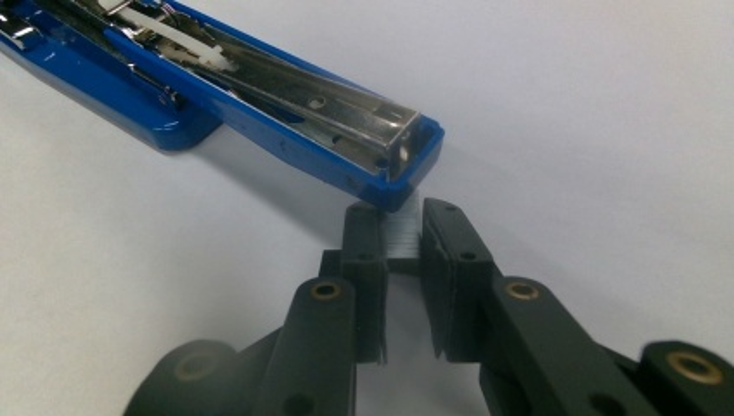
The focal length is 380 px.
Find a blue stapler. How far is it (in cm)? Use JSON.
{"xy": [156, 65], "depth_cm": 11.7}
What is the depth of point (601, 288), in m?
0.11
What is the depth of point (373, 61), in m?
0.16
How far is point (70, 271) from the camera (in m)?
0.11
